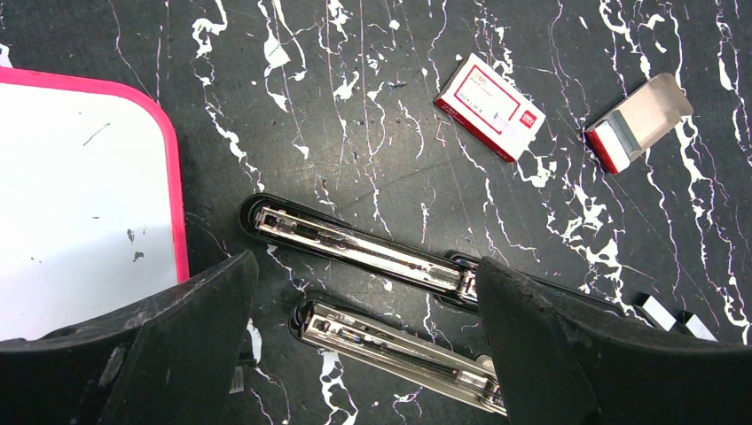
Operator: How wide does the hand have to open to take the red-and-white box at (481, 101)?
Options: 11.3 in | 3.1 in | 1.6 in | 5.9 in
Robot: 1.6 in
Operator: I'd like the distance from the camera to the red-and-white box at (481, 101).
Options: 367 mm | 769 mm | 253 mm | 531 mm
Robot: 253 mm
